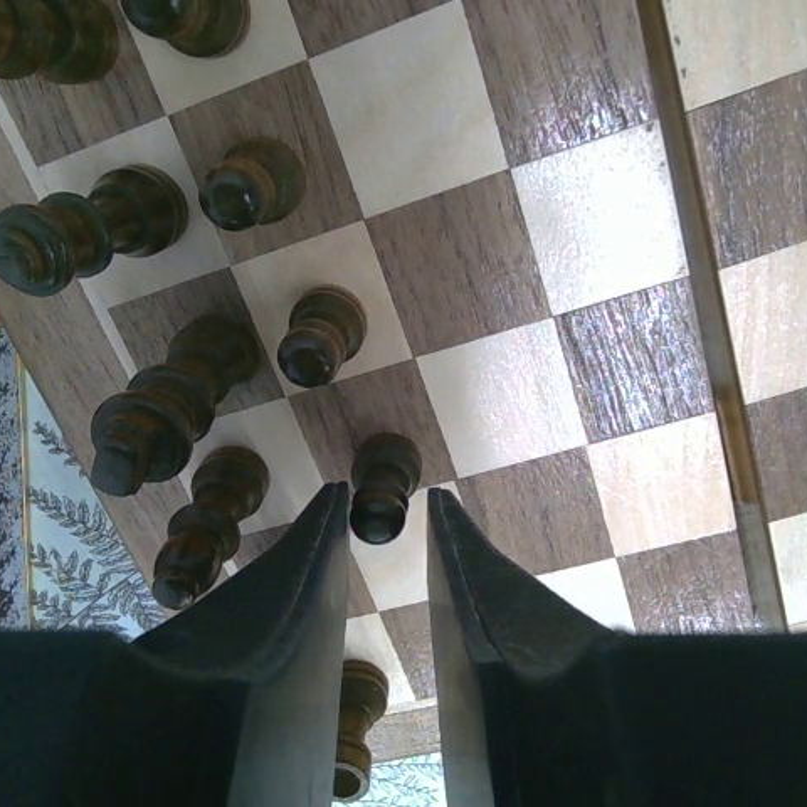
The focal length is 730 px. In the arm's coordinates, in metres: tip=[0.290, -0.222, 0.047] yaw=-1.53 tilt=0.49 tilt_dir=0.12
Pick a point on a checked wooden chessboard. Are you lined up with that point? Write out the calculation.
Checked wooden chessboard: pixel (698, 231)
Going straight down, the gripper lands at: (391, 501)
Offset right in the image ≈ 0.058 m
Offset up in the image ≈ 0.054 m
Image right, in the arm's axes = (cos(yaw), sin(yaw)) = (cos(-1.53), sin(-1.53)) = (0.041, -0.999)
Image up, in the arm's axes = (-sin(yaw), cos(yaw)) = (0.999, 0.041)
Move = offset right × image right + offset up × image up = 0.058 × (0.041, -0.999) + 0.054 × (0.999, 0.041) = (0.056, -0.056) m
New position = tip + move = (0.290, -0.222) + (0.056, -0.056) = (0.346, -0.278) m
Distance to move = √(0.056² + (-0.056)²) = 0.079 m
Lined up (within 0.02 m)? 0.079 ≥ 0.02, so no
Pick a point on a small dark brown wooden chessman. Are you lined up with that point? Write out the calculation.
Small dark brown wooden chessman: pixel (59, 236)
Going straight down, the gripper lands at: (391, 501)
Offset right in the image ≈ -0.048 m
Offset up in the image ≈ 0.057 m
Image right, in the arm's axes = (cos(yaw), sin(yaw)) = (cos(-1.53), sin(-1.53)) = (0.041, -0.999)
Image up, in the arm's axes = (-sin(yaw), cos(yaw)) = (0.999, 0.041)
Move = offset right × image right + offset up × image up = -0.048 × (0.041, -0.999) + 0.057 × (0.999, 0.041) = (0.055, 0.050) m
New position = tip + move = (0.290, -0.222) + (0.055, 0.050) = (0.345, -0.172) m
Distance to move = √(0.055² + 0.050²) = 0.074 m
Lined up (within 0.02 m)? 0.074 ≥ 0.02, so no
